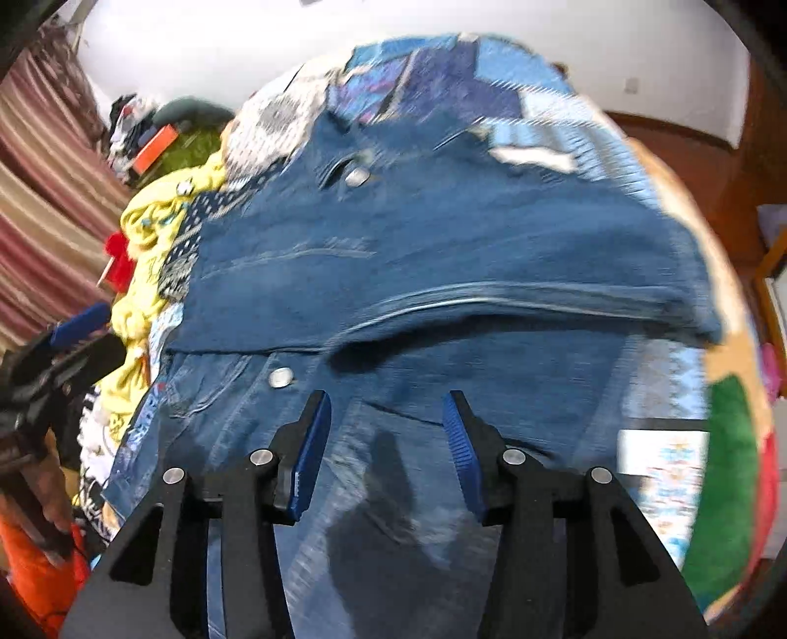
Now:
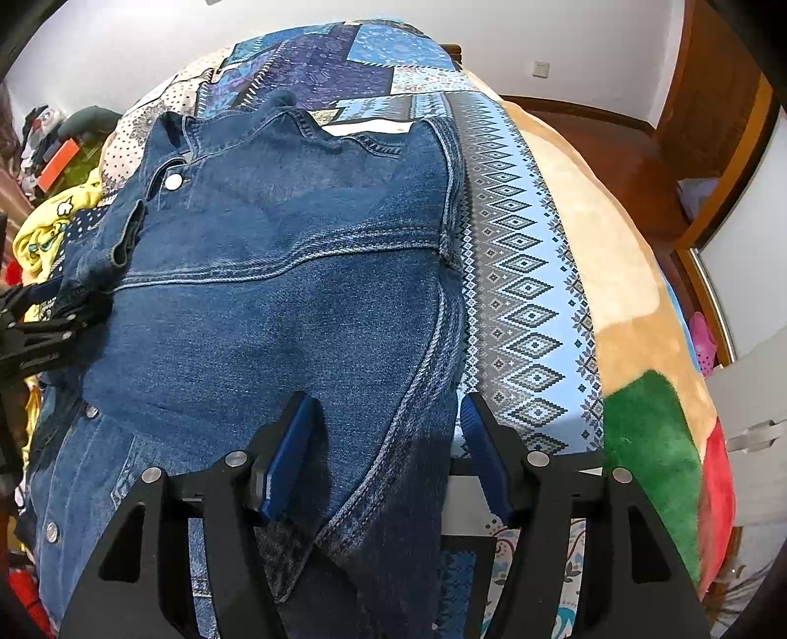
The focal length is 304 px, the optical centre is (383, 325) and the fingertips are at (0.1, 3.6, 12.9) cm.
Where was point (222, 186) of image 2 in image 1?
[417, 188]
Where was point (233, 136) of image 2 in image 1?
[416, 143]
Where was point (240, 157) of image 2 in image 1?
[429, 165]
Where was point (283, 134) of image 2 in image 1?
[466, 152]
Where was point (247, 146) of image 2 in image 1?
[434, 156]
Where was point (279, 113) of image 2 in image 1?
[461, 130]
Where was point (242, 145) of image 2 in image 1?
[428, 154]
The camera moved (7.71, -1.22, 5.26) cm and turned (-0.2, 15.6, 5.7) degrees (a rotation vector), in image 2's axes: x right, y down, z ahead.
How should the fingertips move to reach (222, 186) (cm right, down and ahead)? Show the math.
In image 1: (417, 188)
Lens distortion: too large to triangulate
Estimated depth ≈ 19.6 cm
Right of the camera ≈ -12.6 cm
Down from the camera ≈ -11.0 cm
From the fingertips = (right, down, depth) - fingertips = (-12.6, -11.0, 19.6) - (0.1, 3.6, 12.9) = (-12.7, -14.6, 6.7) cm
If I closed now, would that point be between the fingertips? no
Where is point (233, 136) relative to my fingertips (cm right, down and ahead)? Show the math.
In image 1: (416, 143)
Lens distortion: too large to triangulate
Estimated depth ≈ 21.1 cm
Right of the camera ≈ -13.6 cm
Down from the camera ≈ -17.1 cm
From the fingertips = (right, down, depth) - fingertips = (-13.6, -17.1, 21.1) - (0.1, 3.6, 12.9) = (-13.7, -20.7, 8.2) cm
If I closed now, would that point be between the fingertips? no
